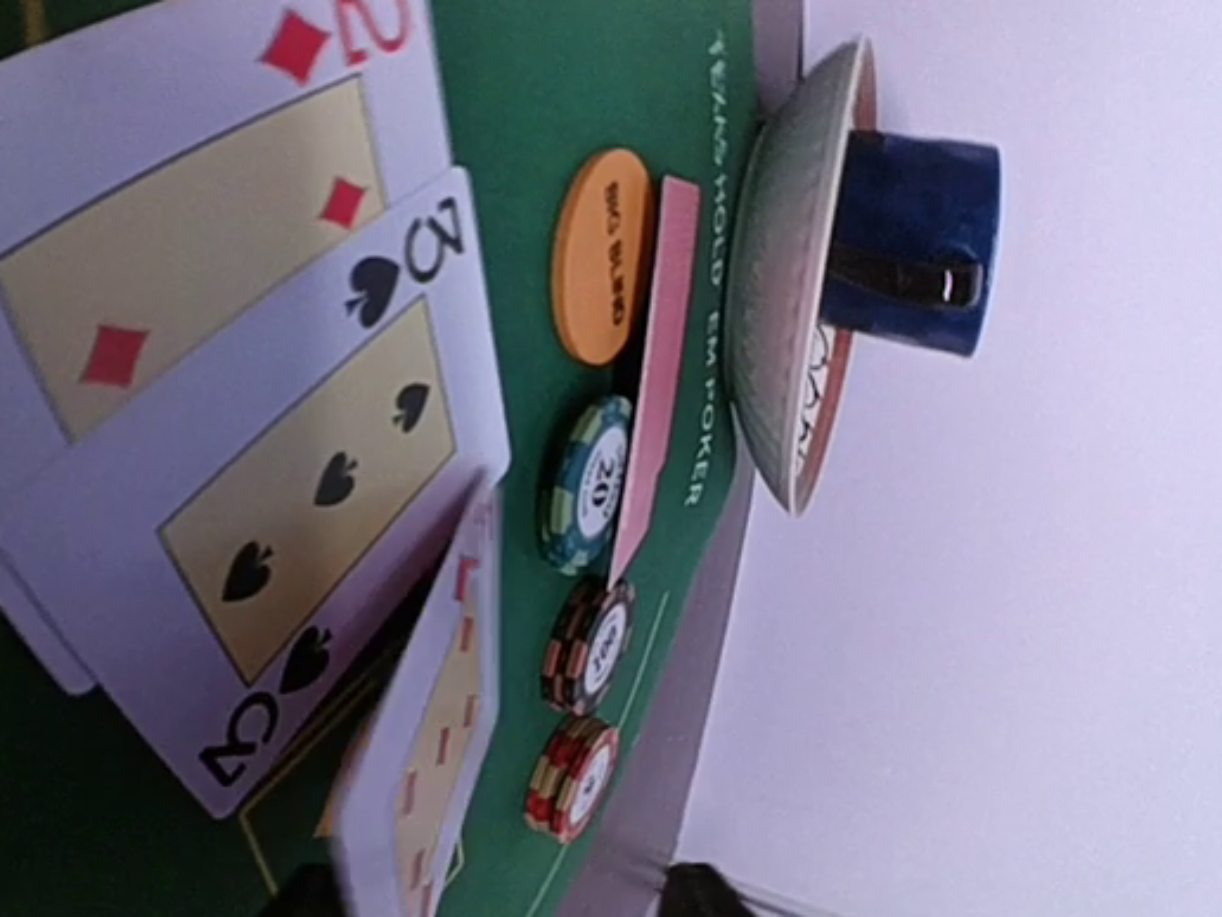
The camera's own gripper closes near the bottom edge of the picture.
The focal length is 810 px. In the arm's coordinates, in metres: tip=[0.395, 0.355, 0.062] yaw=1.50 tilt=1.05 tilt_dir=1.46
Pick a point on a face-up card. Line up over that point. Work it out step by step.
Face-up card: at (27, 240)
Spot straight below the gripper: (255, 781)
Gap right in the image ≈ -0.015 m
Gap up in the image ≈ 0.083 m
Image right, in the arm's axes = (cos(yaw), sin(yaw)) = (cos(1.50), sin(1.50)) = (0.071, 0.997)
Image up, in the arm's axes = (-sin(yaw), cos(yaw)) = (-0.997, 0.071)
Move = gap right · image right + gap up · image up = -0.015 · (0.071, 0.997) + 0.083 · (-0.997, 0.071) = (-0.084, -0.009) m
Goal = tip + move = (0.395, 0.355) + (-0.084, -0.009) = (0.311, 0.346) m
Length of the move = √((-0.084)² + (-0.009)²) = 0.084 m
Already lined up (within 0.02 m)? 0.084 ≥ 0.02, so no
